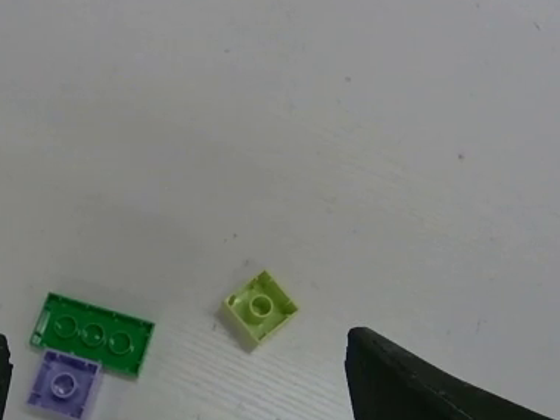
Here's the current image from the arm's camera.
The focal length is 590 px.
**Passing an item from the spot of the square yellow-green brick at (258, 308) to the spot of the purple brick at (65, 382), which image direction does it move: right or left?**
Left.

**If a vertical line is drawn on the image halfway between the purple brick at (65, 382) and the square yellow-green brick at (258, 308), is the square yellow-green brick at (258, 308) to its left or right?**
Right.

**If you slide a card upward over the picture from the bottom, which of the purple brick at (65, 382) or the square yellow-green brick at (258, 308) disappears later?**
The square yellow-green brick.

